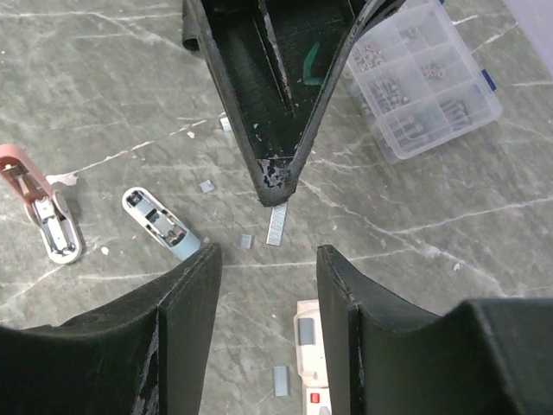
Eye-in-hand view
Operator: Give me the range from the camera to pixel (3,303).
Robot: 336mm
Operator: How far is pixel (60,189) from where the picture was taken?
Robot: 364mm
Operator: Can you tell how far pixel (478,221) is from the camera?
Robot: 414mm
Operator: What's the depth to pixel (297,35)?
Robot: 140mm
Operator: Pixel (16,137): more than 850mm from the lens or not?
Robot: No
Operator: Which is the closer of the two, pixel (163,361) or pixel (527,304)?
Robot: Pixel (527,304)
Operator: Straight-line distance, pixel (527,304) to pixel (60,189)?
Robot: 404mm
